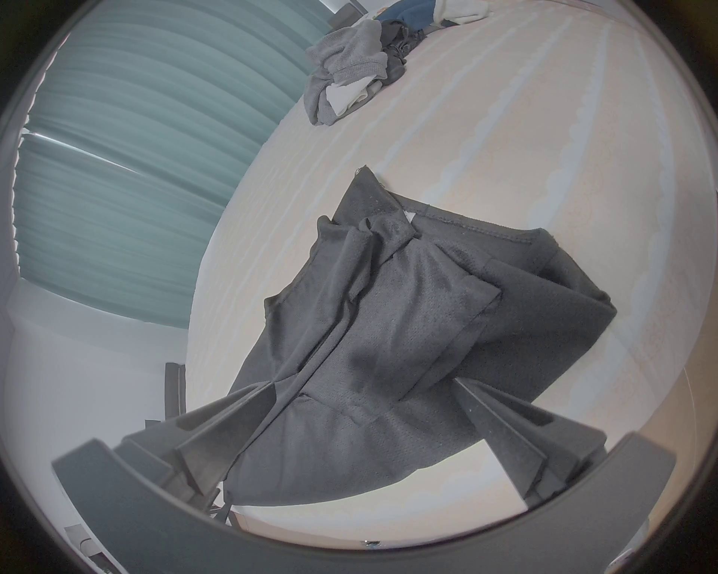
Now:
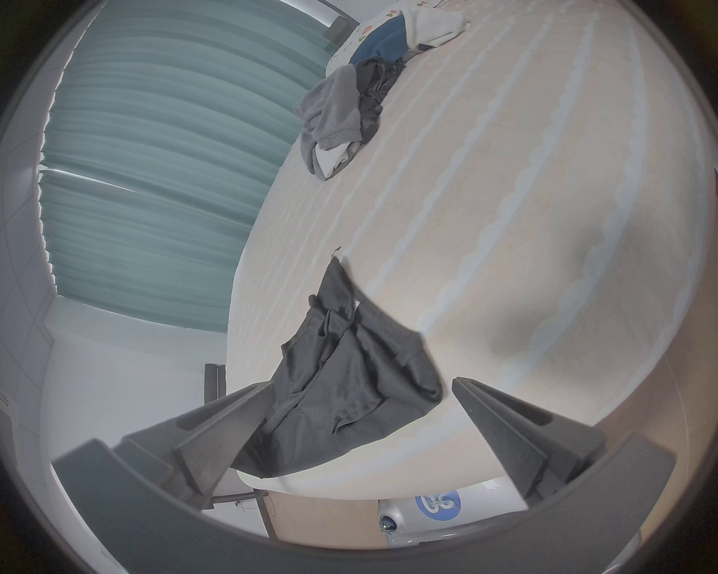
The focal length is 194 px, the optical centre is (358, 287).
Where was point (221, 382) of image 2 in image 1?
[182, 382]
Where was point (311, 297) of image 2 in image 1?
[322, 222]
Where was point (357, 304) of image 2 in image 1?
[410, 216]
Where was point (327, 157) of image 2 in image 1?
[343, 93]
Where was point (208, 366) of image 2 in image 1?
[168, 365]
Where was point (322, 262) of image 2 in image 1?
[334, 191]
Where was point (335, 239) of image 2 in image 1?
[354, 163]
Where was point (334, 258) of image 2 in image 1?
[364, 169]
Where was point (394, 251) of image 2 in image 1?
[462, 151]
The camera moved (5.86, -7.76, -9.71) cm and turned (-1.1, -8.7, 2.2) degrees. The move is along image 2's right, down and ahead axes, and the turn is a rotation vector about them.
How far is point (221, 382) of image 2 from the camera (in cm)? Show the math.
In image 1: (182, 382)
Lens distortion: too large to triangulate
Depth by eye ≈ 190.1 cm
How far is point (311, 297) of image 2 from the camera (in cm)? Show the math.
In image 1: (322, 222)
Lens distortion: small
With the camera's turn undone = (322, 222) rotated by (1.1, 8.7, -2.2) degrees = (349, 220)
Parallax in y = 220 - 297 = -77 px
Pixels from centre = 220 - 287 = -67 px
Depth = (focal length · move down - pixels from centre · move ahead) / parallax = (194 · (-7.76) - (-67) · (-9.71)) / (-77) = (-1505.44 - 650.57) / (-77) = -2156.01 / (-77) = 28.0 cm
